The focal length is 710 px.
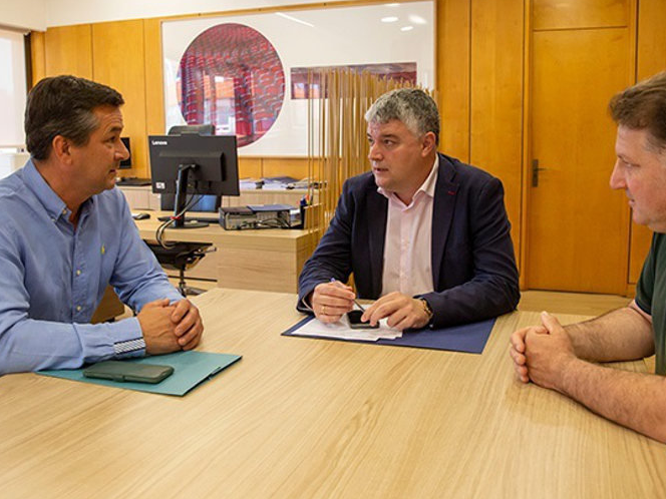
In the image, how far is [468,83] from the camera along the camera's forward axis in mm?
5892

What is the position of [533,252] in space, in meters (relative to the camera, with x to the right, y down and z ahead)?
(1.72, 0.02, 6.04)

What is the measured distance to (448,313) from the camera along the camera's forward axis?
76.0 inches

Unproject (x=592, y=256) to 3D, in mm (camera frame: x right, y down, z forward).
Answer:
(2171, 55, 5877)

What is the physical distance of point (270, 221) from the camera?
4.03 meters

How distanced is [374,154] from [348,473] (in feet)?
4.76

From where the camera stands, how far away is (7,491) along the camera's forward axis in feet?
3.49

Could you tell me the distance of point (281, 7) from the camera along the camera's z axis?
6.45m

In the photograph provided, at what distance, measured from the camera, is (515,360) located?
4.97 ft

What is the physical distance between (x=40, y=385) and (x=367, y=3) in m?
5.28

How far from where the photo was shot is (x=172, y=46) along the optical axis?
22.6 ft

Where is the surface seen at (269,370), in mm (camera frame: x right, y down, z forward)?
(-144, 273, 1593)

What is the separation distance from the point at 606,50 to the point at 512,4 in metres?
0.84

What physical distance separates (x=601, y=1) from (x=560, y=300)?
2394 mm

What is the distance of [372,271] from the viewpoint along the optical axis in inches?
96.8

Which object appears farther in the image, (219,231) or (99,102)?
(219,231)

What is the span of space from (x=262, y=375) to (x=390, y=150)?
1.06 meters

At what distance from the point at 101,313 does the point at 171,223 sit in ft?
2.14

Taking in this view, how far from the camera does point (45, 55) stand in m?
7.52

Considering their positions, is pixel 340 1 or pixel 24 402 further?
pixel 340 1

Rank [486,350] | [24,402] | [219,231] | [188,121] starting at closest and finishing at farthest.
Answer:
1. [24,402]
2. [486,350]
3. [219,231]
4. [188,121]

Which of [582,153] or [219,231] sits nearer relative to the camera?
[219,231]

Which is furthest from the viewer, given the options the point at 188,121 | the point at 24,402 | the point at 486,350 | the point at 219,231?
the point at 188,121
